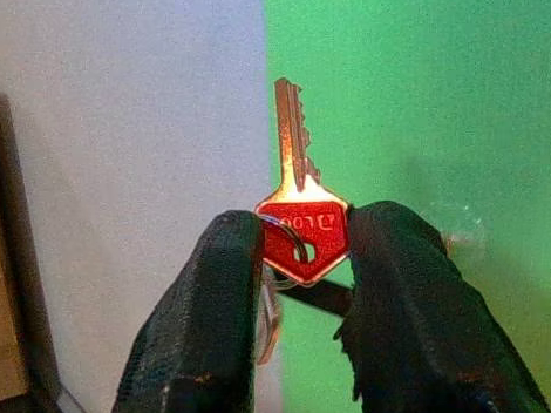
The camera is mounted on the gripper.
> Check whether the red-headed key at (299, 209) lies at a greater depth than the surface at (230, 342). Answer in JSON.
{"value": true}
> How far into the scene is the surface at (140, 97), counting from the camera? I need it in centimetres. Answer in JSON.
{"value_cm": 32.1}
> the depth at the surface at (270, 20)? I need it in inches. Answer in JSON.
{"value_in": 8.3}
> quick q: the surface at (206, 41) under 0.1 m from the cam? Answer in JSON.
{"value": false}
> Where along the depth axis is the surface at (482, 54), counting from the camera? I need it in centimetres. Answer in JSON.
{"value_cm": 14.4}
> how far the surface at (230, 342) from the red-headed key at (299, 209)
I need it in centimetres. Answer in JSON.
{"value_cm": 5.1}
